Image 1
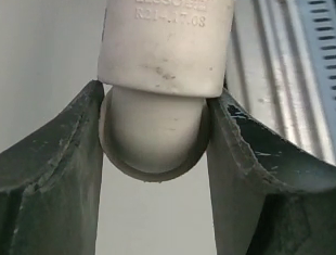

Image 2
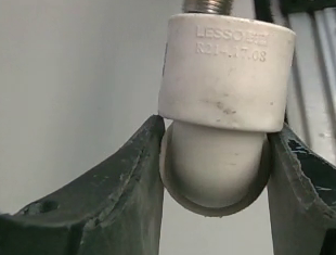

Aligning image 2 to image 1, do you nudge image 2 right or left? left
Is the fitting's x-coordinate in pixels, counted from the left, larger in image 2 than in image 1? yes
